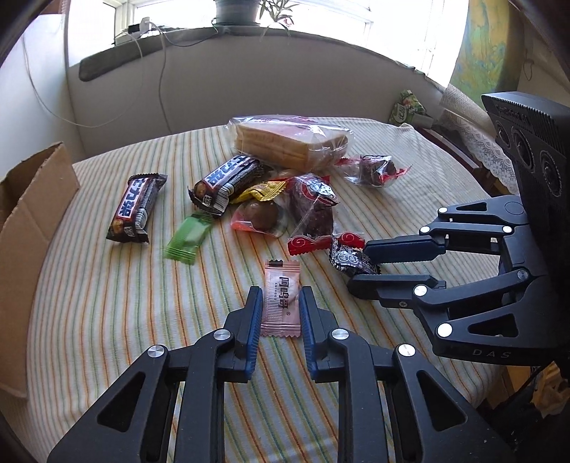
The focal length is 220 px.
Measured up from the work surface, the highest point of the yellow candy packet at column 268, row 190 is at 0.02m.
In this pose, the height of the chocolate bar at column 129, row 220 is 0.02m.
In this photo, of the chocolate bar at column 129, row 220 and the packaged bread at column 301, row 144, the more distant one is the packaged bread.
